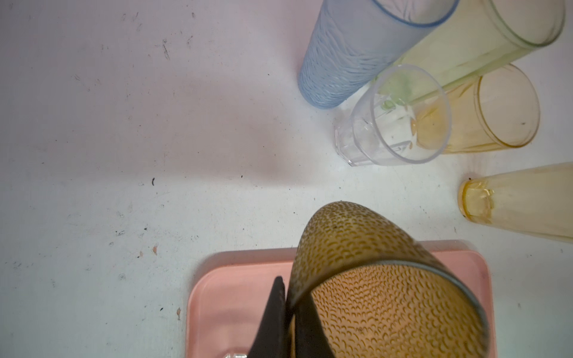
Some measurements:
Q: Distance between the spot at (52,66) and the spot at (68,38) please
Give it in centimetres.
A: That's roughly 3 cm.
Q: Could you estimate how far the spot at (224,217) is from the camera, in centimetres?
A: Roughly 22 cm.
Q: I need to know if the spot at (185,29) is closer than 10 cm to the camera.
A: No
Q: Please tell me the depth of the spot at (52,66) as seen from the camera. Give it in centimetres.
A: Depth: 20 cm.
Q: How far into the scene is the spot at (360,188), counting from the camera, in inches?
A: The depth is 10 in.
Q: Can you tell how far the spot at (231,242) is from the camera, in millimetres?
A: 217 mm from the camera.
